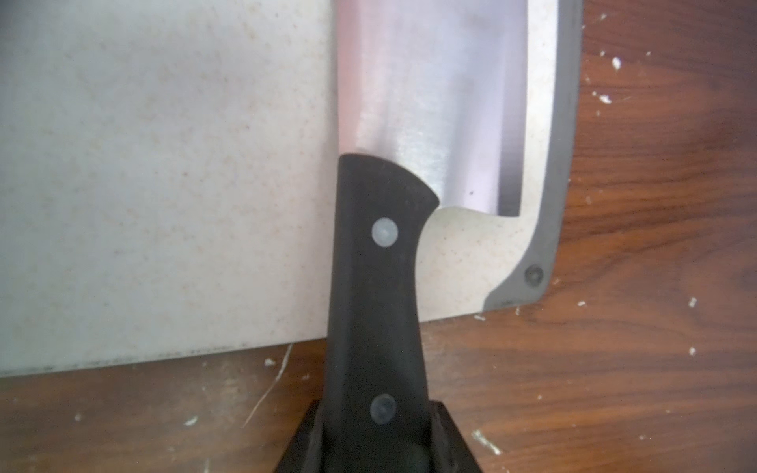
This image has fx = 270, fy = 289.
Compute the up-down displacement of the knife at (x=430, y=103) from the gripper's pointing axis in the gripper frame. Measure in meters. Reply in plain English.
Move 0.090 metres up.
What forward advance puts the fingertips level with the knife at (x=430, y=103) (meters)? Reply in plain English.
0.044 metres ahead.
Looking at the image, how far left or right of the fingertips is the knife at (x=430, y=103) (meters)? Reply in plain English.
0.018 metres right, approximately.
